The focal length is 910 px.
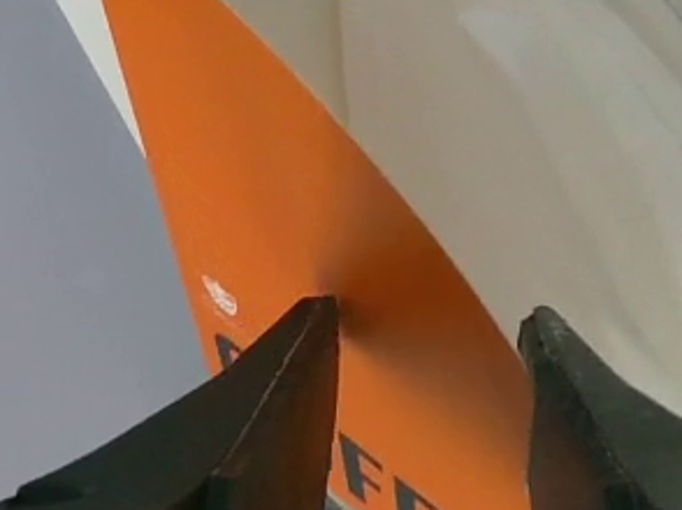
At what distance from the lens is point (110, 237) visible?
1.241ft

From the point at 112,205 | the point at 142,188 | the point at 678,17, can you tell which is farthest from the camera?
the point at 112,205

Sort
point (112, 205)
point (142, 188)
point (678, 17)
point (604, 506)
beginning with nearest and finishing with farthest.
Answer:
point (604, 506)
point (678, 17)
point (142, 188)
point (112, 205)

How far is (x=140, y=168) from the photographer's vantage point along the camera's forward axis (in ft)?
1.06

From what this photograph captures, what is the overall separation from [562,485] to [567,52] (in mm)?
78

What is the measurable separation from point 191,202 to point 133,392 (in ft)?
0.78

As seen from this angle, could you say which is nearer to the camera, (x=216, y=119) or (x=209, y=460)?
(x=209, y=460)

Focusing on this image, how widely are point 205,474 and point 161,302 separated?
1.047ft

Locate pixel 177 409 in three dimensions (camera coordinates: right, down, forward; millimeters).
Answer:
(-18, 17, 101)

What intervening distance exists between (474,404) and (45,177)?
26.3 centimetres

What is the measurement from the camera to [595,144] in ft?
0.49

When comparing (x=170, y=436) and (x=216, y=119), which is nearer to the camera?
(x=170, y=436)

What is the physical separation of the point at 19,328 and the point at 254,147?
244mm

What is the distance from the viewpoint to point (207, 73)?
14.3cm

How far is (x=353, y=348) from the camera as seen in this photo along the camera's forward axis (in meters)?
0.16

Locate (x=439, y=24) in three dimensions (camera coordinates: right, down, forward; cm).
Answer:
(1.6, -3.9, 14.9)

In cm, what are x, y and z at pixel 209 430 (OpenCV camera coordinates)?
(-1.3, 1.8, 9.4)

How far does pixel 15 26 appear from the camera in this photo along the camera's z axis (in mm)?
318

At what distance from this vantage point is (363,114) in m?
0.13

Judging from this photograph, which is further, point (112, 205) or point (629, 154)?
point (112, 205)

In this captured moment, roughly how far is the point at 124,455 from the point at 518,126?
9.1 cm

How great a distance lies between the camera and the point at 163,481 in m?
0.08

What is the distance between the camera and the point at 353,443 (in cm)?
17.4
